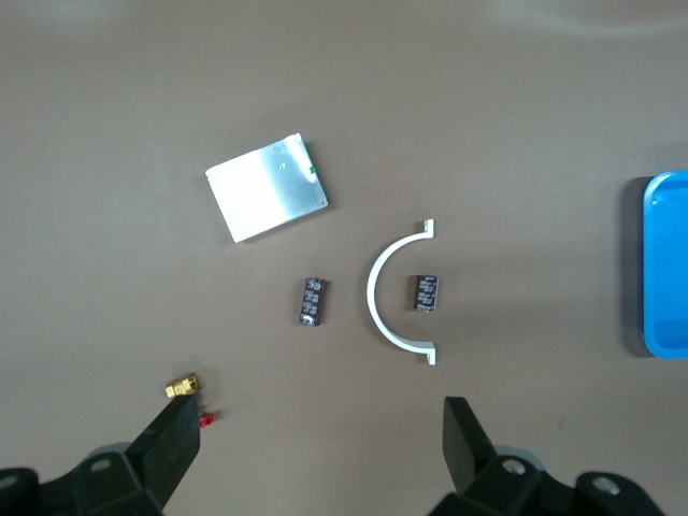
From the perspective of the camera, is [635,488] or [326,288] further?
[326,288]

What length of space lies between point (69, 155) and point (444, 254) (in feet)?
1.74

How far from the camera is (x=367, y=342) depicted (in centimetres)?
59.4

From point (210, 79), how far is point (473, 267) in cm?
44.6

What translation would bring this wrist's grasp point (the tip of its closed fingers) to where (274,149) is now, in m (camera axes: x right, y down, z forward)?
(-0.083, -0.206, 0.367)

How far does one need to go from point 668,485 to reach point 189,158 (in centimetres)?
85.6

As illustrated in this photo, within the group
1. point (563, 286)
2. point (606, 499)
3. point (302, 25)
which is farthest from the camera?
point (563, 286)

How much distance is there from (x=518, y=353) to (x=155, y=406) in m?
0.53

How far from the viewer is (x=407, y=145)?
1.899ft

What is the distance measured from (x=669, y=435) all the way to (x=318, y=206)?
63.0 cm

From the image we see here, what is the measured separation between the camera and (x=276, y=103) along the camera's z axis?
1.856 ft

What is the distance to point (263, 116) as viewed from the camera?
56.6 centimetres

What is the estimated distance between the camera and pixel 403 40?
1.868ft

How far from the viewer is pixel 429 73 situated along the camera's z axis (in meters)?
0.57

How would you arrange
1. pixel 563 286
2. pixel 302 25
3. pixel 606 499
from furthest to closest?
pixel 563 286 → pixel 302 25 → pixel 606 499

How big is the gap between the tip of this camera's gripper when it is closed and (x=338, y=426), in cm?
46.9

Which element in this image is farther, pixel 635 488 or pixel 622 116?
pixel 622 116

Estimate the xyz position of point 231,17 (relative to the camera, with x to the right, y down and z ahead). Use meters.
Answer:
(-0.156, -0.329, 0.555)

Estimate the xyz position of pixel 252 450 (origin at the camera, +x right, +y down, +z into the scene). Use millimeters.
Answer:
(-137, 271, 596)

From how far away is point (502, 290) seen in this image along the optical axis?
1.965 ft

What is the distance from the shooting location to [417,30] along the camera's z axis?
0.57 m

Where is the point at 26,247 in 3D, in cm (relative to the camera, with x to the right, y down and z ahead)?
(-43.6, -2.0, 56.0)

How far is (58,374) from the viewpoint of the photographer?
0.57 m

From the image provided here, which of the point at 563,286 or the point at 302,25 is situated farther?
the point at 563,286

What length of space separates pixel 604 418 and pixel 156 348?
26.17 inches

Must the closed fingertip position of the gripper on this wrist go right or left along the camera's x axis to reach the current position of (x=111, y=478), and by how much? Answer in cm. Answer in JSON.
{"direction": "left", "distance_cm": 4.7}

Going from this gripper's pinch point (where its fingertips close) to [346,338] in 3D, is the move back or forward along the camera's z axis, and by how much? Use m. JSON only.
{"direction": "forward", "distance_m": 0.428}
